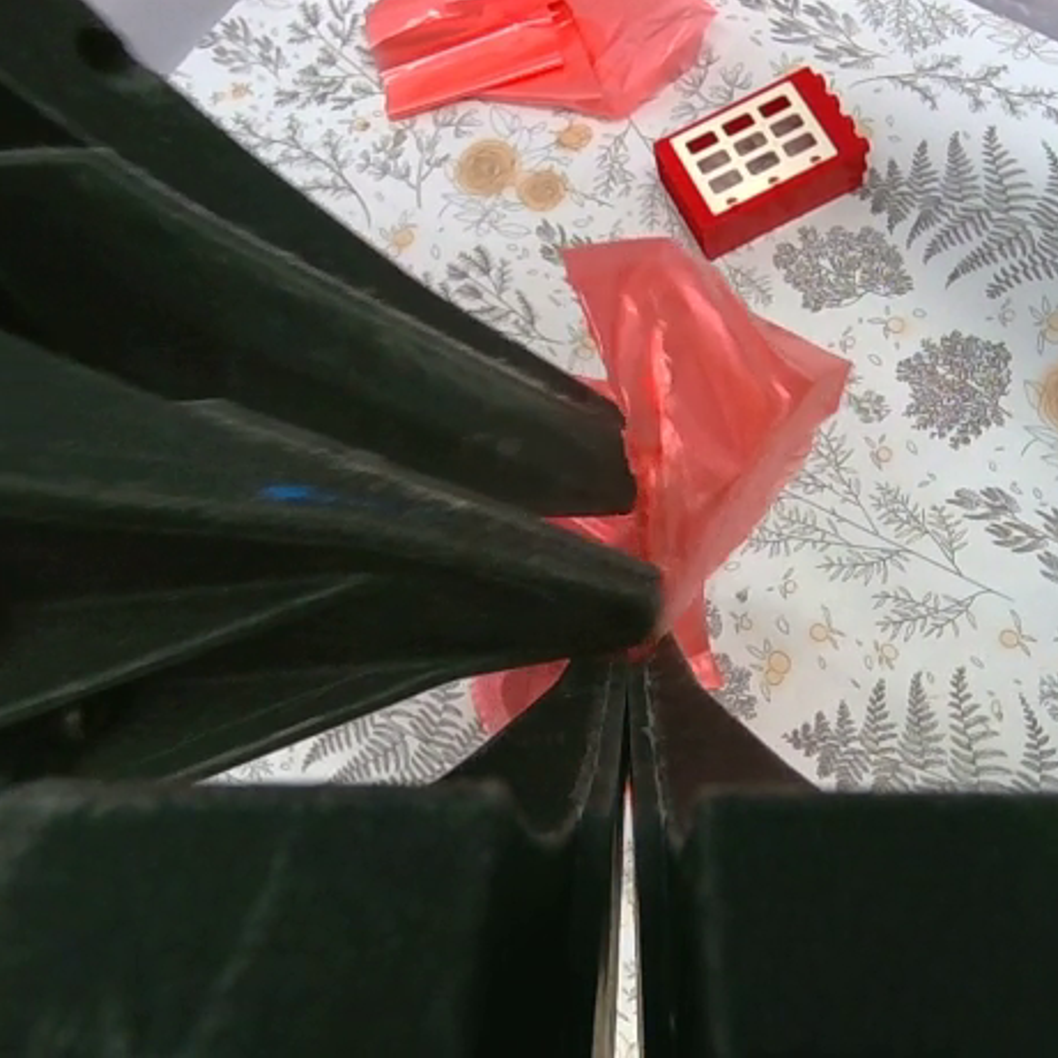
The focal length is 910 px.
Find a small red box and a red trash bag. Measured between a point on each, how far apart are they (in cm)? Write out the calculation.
Small red box: pixel (767, 159), depth ≈ 47.7 cm
Red trash bag: pixel (725, 396), depth ≈ 13.1 cm
Difference in the image plane ≈ 18.0 cm
Depth difference = 47.7 − 13.1 = 34.6 cm
Total distance = √(difference in the image plane² + depth difference²) = √(18.0² + 34.6²) = 39.0 cm
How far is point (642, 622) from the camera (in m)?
0.116
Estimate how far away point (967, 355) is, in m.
0.465
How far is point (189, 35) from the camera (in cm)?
61.7
